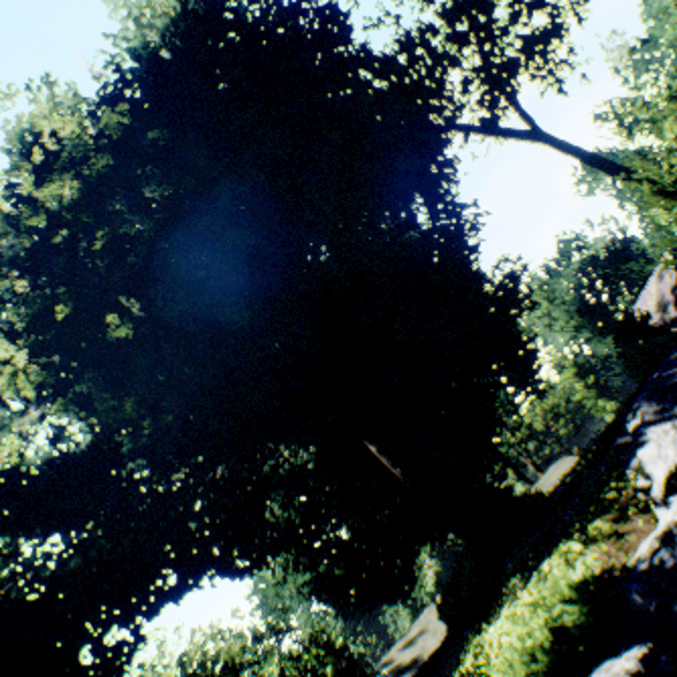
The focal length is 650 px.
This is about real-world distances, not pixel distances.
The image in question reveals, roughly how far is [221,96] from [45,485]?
19.1 m

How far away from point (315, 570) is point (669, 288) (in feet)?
143

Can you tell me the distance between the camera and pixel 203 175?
24.6 metres

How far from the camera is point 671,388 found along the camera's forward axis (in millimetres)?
13886

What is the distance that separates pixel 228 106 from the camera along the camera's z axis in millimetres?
24212

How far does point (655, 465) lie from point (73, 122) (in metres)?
18.5

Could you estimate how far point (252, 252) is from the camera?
25017 millimetres

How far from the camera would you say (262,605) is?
154ft

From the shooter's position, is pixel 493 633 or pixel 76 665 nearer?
pixel 493 633

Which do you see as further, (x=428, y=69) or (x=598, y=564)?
(x=428, y=69)

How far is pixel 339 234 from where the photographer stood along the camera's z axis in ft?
90.0

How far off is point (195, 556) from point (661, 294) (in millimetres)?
54716

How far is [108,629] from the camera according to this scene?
25616 mm

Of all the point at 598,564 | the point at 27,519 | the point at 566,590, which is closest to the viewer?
the point at 566,590

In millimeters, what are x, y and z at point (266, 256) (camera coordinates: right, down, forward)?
(-3291, -3880, 28483)

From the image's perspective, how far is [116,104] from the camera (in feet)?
79.3

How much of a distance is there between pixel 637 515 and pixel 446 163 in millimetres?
23747

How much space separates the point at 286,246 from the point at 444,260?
11819mm

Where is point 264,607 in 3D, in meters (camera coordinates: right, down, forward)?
(-5.17, 17.22, 46.49)

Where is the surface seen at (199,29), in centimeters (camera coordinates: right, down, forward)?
(-537, -1196, 2302)

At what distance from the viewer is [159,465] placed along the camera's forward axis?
26.3 m

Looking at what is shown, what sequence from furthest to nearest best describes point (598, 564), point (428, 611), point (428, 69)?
point (428, 611)
point (428, 69)
point (598, 564)

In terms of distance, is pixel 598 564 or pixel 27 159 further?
pixel 27 159
